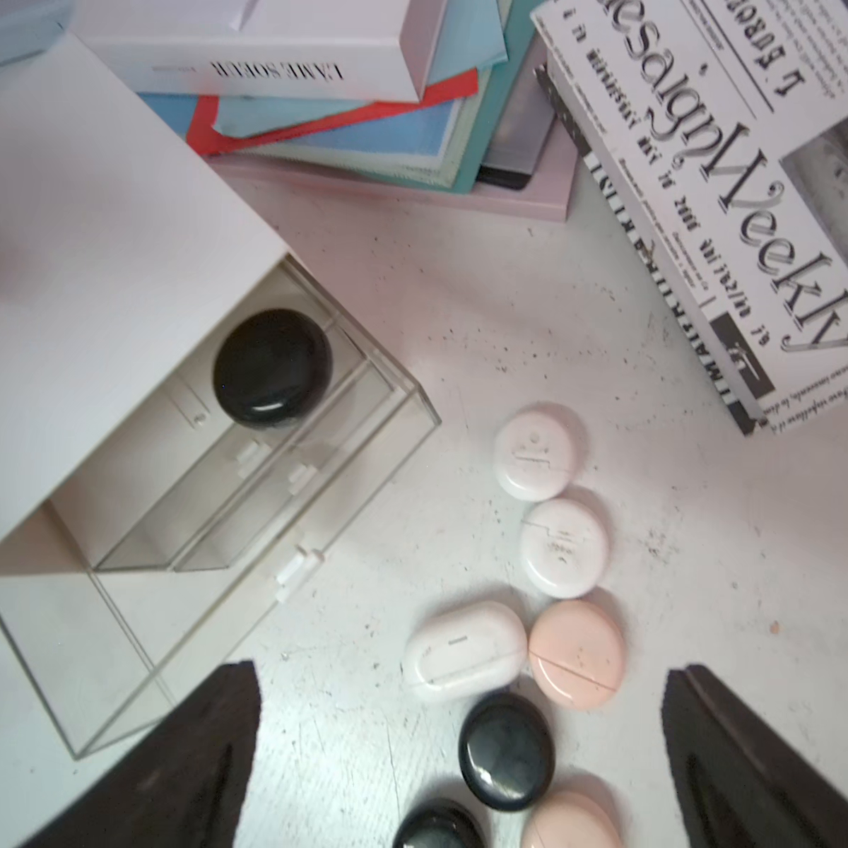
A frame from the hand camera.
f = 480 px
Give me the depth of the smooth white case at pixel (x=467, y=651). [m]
0.247 meters
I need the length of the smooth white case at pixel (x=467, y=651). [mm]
67 millimeters
